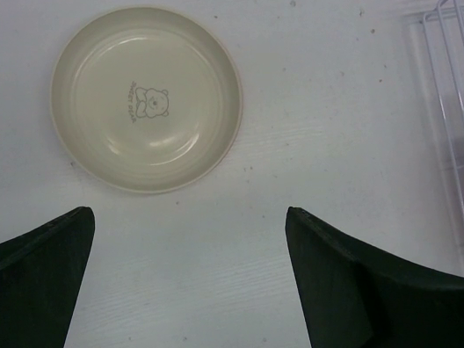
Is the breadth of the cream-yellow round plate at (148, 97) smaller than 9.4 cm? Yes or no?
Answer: No
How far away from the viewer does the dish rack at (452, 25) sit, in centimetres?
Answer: About 43.2 cm
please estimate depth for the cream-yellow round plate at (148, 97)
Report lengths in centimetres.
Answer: About 38.2 cm
